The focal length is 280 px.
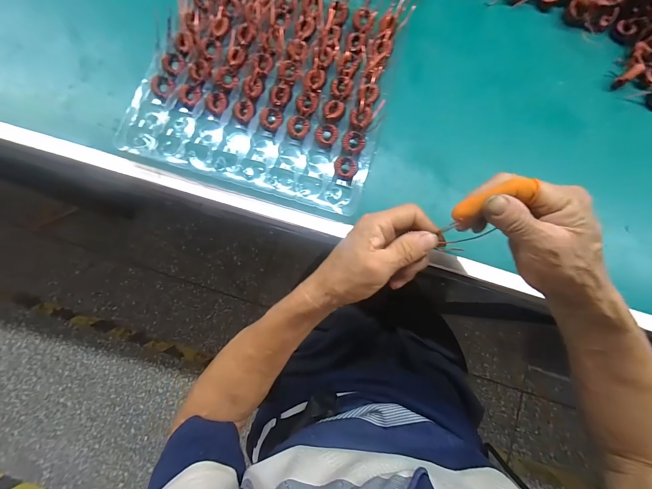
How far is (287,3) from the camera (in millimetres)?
357

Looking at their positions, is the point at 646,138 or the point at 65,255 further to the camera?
the point at 65,255

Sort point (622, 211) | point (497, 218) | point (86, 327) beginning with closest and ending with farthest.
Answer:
1. point (497, 218)
2. point (622, 211)
3. point (86, 327)

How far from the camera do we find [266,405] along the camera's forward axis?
40.8cm

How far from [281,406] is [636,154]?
0.56m

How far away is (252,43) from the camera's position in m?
0.35

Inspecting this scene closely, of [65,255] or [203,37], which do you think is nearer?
[203,37]

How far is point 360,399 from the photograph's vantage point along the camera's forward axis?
0.36 metres

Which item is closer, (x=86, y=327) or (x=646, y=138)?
(x=646, y=138)

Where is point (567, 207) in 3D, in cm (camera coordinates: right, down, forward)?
(17.7, -2.7, 20.6)

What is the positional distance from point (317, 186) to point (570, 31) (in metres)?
0.41

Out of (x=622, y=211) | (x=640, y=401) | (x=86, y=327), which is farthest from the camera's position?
(x=86, y=327)

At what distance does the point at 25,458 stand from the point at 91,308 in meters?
0.46

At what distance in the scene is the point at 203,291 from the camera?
100.5 cm

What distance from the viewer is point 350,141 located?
1.103ft

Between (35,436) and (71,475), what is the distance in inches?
6.61

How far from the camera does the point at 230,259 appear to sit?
1030 millimetres

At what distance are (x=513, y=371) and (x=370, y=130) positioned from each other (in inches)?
42.57

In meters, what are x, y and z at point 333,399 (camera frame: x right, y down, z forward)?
(0.010, 0.197, 0.357)

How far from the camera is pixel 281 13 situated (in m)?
0.36

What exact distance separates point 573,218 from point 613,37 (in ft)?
1.27

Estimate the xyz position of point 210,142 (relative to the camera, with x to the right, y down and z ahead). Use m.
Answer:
(-0.139, -0.123, 0.337)

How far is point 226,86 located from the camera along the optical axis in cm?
34.0
